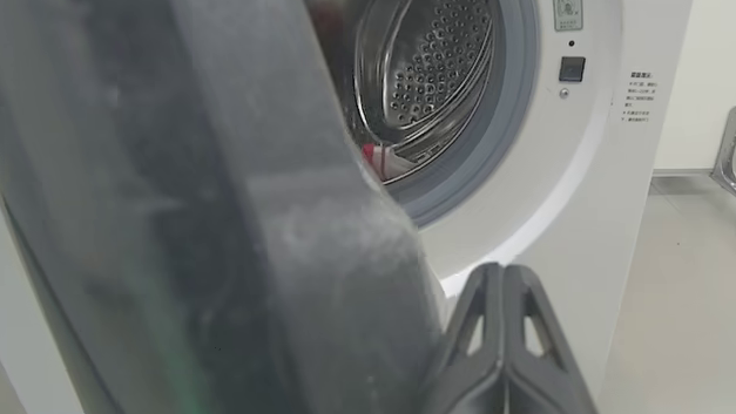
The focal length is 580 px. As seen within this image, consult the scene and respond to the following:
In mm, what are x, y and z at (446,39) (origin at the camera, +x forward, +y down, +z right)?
(709, -208, 98)

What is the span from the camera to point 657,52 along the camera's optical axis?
0.404 metres

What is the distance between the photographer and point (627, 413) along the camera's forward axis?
651mm

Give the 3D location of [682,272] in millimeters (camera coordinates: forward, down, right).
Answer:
(902, 115, 540)

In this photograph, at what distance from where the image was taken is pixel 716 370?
27.71 inches

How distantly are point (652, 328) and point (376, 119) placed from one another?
504 millimetres

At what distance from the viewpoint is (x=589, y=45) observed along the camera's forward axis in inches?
16.42

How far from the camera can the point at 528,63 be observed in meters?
0.419

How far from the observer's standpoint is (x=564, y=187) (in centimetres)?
46.7

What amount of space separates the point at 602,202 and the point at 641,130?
7.0 cm

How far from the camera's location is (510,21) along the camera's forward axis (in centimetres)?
40.4

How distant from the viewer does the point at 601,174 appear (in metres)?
0.455

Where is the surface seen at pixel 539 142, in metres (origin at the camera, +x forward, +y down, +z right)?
(0.456, -0.053, 0.140)

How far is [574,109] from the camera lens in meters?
0.442

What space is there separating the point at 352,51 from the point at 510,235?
357 mm

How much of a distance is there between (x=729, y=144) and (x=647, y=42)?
0.863 metres

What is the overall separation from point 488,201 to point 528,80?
0.108 m
